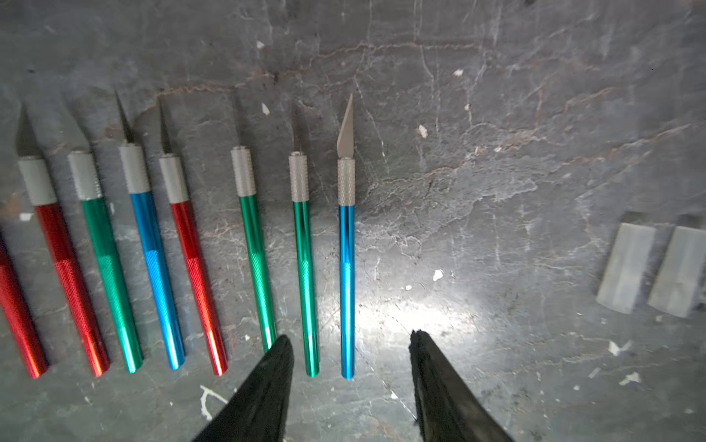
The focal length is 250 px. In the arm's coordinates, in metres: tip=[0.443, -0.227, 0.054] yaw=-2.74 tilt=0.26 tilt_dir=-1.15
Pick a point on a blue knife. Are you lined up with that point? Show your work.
Blue knife: pixel (347, 267)
Where the gripper would land: (353, 300)
Gap right in the image ≈ -0.003 m
Gap up in the image ≈ 0.019 m
Image right, in the arm's axes = (cos(yaw), sin(yaw)) = (cos(-2.74), sin(-2.74)) = (-0.920, -0.391)
Image up, in the arm's axes = (-sin(yaw), cos(yaw)) = (0.391, -0.920)
Move = gap right · image right + gap up · image up = -0.003 · (-0.920, -0.391) + 0.019 · (0.391, -0.920) = (0.010, -0.016) m
New position = tip + move = (0.443, -0.227) + (0.010, -0.016) = (0.453, -0.243) m
Distance to move = √(0.010² + (-0.016)²) = 0.019 m
Lined up (within 0.02 m)? 0.019 < 0.02, so yes
